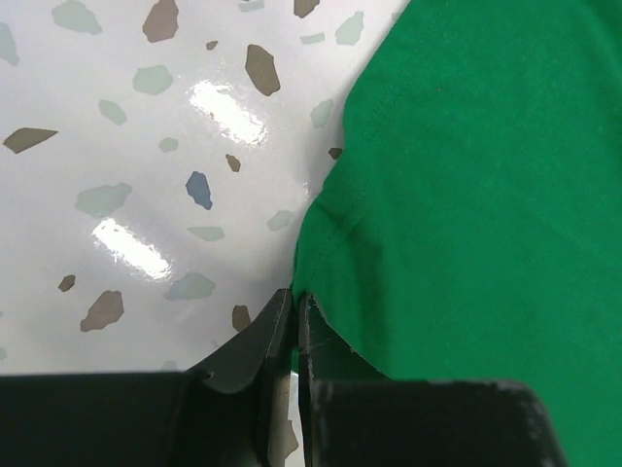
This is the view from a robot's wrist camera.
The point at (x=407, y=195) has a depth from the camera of 17 centimeters.
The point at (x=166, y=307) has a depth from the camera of 16 centimeters.
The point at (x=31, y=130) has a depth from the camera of 14 centimeters.
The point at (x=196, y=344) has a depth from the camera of 16 centimeters.
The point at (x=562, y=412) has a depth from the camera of 20 centimeters.
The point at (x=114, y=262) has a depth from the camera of 15 centimeters.
